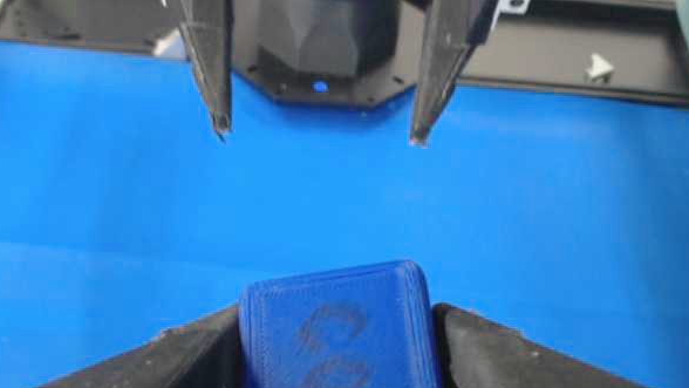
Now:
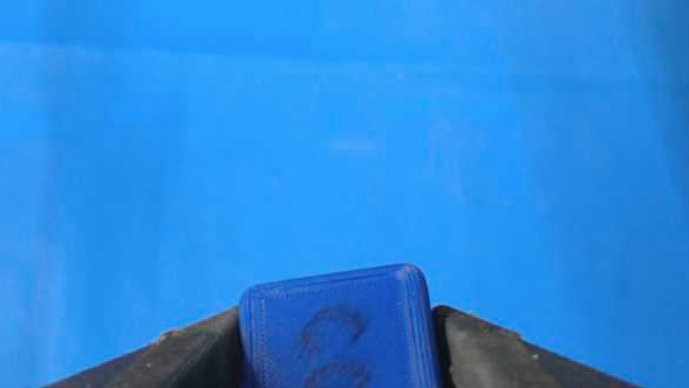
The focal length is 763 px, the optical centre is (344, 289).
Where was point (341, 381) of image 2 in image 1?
moved
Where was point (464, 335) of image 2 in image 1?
on the gripper
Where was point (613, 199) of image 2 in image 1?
out of view
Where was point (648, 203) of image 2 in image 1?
out of view
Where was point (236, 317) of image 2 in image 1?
on the gripper
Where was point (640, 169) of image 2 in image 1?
out of view
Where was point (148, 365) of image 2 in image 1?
on the gripper
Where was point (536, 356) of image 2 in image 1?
on the gripper
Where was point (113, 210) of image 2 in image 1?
out of view
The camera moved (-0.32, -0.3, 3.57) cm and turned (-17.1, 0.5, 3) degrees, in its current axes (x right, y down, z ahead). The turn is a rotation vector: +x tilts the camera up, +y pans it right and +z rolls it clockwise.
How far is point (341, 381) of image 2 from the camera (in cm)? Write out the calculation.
In image 1: it moved, so can't triangulate
Estimated depth ≈ 13.2 cm
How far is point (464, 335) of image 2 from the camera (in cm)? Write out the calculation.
In image 1: it moves with the camera, so can't triangulate
Estimated depth ≈ 12.6 cm
